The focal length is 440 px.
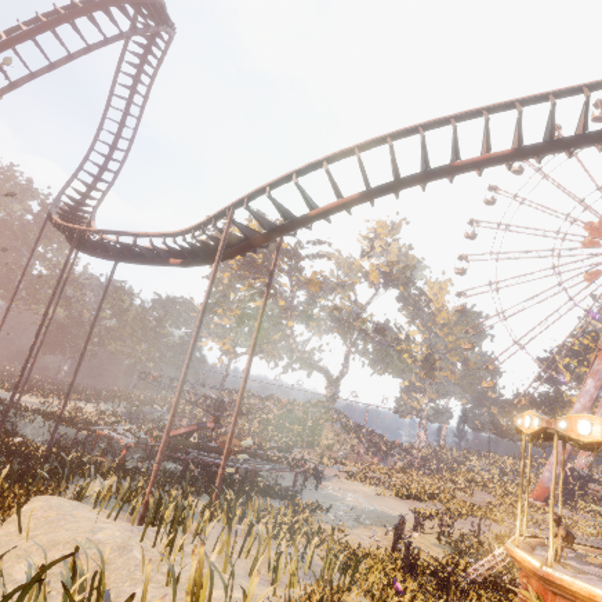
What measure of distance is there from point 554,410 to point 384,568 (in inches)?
1910

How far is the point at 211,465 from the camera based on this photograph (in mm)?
24095

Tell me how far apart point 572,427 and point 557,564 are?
4063 millimetres

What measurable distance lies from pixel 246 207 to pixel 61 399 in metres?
31.3

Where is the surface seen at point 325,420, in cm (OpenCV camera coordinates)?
(330, 1502, 5681)

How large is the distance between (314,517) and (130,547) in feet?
30.0

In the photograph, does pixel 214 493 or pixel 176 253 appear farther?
pixel 176 253

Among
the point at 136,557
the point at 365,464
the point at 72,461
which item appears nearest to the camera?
the point at 136,557

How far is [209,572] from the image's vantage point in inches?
273

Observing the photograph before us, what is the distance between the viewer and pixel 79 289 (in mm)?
71649

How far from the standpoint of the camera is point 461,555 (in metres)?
16.6

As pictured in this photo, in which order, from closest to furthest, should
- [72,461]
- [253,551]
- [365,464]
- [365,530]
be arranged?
1. [253,551]
2. [365,530]
3. [72,461]
4. [365,464]

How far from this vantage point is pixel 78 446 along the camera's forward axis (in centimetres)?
2281

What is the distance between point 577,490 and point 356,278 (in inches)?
1478

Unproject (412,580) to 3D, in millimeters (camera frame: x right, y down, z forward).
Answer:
(3140, 7734, 12474)

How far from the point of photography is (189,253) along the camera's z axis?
1823cm

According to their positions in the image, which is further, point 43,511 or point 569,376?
point 569,376

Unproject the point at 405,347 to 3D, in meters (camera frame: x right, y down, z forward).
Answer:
(13.41, 5.75, 55.56)

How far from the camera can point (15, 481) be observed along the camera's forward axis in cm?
1558

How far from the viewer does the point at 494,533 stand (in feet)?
72.0

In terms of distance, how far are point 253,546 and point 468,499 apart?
1005 inches

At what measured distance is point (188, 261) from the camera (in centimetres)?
1843
